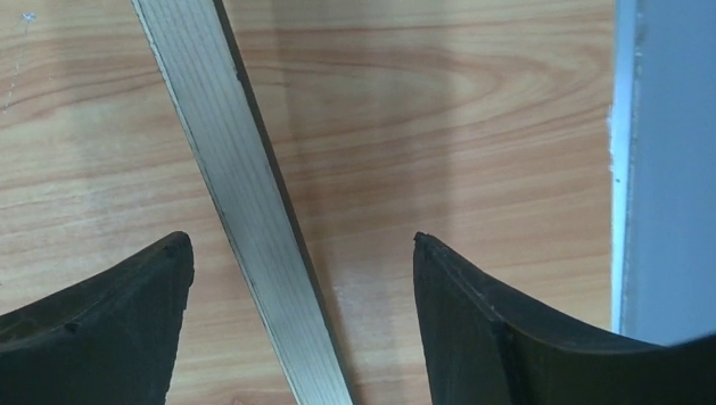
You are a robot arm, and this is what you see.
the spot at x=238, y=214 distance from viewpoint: 12 cm
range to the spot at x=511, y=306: 9 cm
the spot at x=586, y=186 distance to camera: 18 cm
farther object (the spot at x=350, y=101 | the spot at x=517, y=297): the spot at x=350, y=101
